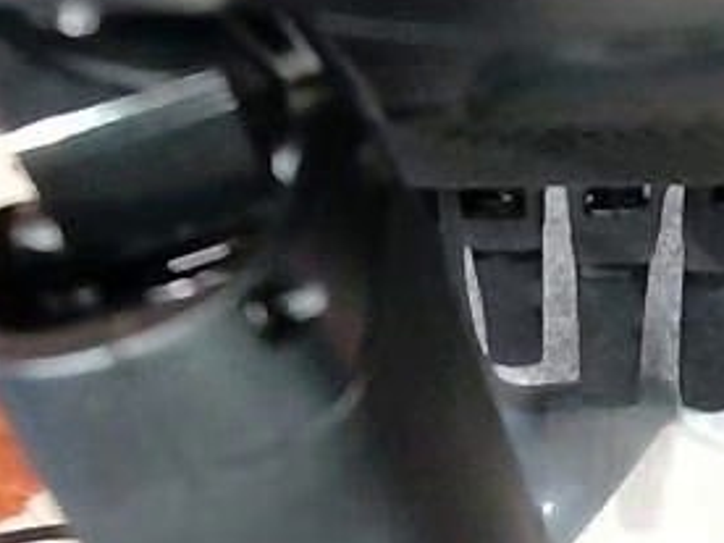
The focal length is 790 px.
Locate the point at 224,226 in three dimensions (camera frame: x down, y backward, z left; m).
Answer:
(-0.003, -0.057, 0.009)

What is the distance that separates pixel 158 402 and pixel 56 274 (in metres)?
0.014

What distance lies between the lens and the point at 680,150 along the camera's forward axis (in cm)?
6.8

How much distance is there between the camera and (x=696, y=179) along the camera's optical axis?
0.075m

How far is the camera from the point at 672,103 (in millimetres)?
54

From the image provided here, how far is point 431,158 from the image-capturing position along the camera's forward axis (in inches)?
2.89

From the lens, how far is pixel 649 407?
0.629ft

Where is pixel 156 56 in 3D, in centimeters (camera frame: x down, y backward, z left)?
(-1.2, -5.4, 1.2)

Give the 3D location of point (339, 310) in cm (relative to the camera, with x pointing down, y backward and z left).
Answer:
(0.2, -5.1, 0.1)

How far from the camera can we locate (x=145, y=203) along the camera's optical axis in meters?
0.057

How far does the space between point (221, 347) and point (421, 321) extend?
0.052 ft

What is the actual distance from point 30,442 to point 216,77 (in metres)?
0.025

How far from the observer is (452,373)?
6.0 centimetres

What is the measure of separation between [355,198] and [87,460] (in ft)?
0.077

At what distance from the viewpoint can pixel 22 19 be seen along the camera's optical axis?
0.180 ft

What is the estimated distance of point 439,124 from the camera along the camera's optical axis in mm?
64
